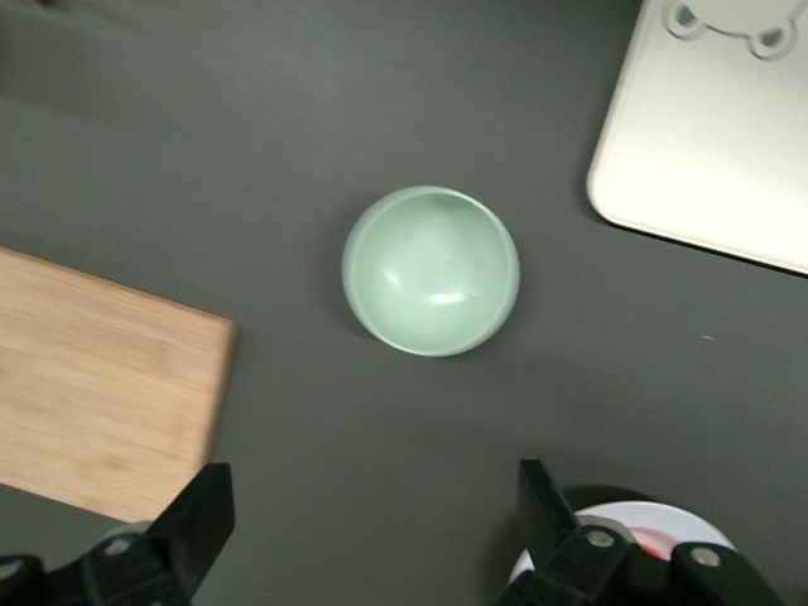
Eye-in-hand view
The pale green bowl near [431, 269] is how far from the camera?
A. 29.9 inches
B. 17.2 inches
B. 17.2 inches
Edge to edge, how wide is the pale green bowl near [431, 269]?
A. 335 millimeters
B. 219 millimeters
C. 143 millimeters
C. 143 millimeters
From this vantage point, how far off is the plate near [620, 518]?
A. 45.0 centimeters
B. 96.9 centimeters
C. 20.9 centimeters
A. 45.0 centimeters
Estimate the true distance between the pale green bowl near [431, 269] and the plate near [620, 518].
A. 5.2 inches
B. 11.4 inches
B. 11.4 inches
